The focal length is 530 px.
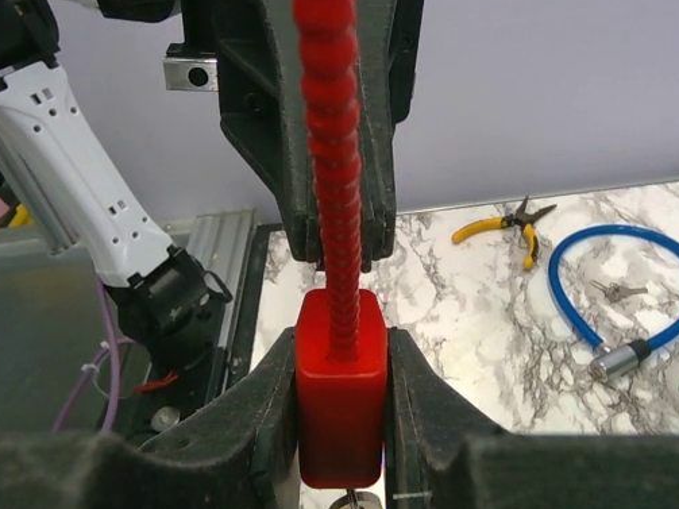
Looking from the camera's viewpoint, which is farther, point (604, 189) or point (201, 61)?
point (604, 189)

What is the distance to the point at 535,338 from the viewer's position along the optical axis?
0.56 meters

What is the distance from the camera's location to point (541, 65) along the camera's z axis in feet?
2.28

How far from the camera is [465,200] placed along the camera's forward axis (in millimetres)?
829

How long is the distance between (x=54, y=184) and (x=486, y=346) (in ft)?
1.46

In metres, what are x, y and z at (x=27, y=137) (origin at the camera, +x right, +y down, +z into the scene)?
(-0.246, -0.092, 0.434)

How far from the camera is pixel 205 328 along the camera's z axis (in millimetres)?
611

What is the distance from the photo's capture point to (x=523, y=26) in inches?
26.16

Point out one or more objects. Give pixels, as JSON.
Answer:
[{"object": "blue cable lock", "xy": [629, 295]}]

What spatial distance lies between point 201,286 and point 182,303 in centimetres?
2.8

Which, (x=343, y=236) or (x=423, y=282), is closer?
(x=343, y=236)

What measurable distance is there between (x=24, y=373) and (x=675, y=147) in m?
0.95

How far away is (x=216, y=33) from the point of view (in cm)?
14.9

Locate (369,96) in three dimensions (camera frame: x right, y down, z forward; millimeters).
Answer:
(6, -32, 109)

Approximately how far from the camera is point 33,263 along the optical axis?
0.82 meters

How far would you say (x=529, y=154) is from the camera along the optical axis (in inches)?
30.65

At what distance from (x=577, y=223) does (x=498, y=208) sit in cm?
11.0

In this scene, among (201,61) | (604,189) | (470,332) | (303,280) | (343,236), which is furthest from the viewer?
(604,189)
